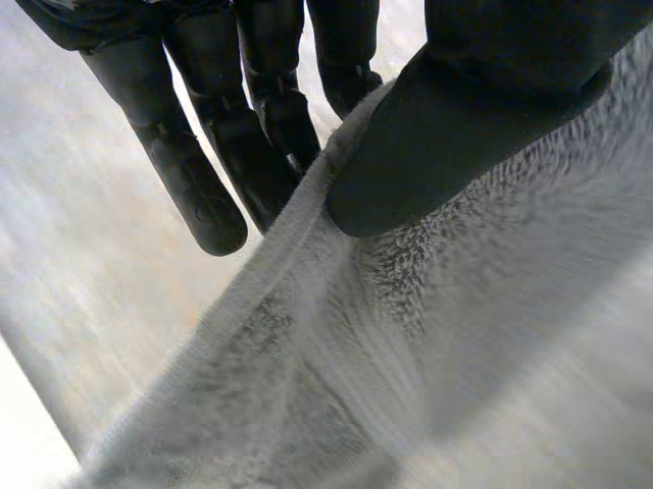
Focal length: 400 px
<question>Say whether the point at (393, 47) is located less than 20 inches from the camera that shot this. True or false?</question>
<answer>False</answer>
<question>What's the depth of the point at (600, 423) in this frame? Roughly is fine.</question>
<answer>20 inches</answer>
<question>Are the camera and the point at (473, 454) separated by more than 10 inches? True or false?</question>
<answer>True</answer>
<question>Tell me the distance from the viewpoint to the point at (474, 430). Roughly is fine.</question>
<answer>20 inches</answer>
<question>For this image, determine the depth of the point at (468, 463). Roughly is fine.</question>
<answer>20 inches</answer>
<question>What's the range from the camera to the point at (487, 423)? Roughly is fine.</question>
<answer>20 inches</answer>
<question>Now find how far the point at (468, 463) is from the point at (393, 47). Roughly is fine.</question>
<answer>27 inches</answer>
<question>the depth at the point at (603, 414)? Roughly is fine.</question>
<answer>20 inches</answer>
